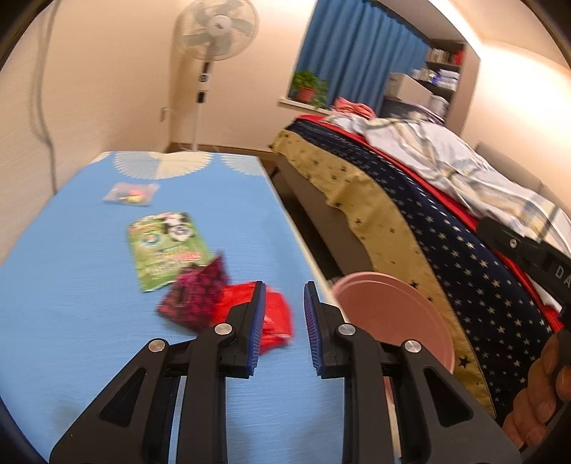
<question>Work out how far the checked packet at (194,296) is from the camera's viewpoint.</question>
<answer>About 6.7 inches.</answer>
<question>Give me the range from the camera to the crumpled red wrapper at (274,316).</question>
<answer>About 7.4 inches.</answer>
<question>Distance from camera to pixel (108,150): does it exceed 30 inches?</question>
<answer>No.</answer>
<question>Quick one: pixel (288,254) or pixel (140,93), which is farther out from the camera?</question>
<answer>Pixel (140,93).</answer>
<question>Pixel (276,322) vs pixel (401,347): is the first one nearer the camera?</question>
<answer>No.</answer>
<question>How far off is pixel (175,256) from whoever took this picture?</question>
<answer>About 9.5 inches.</answer>
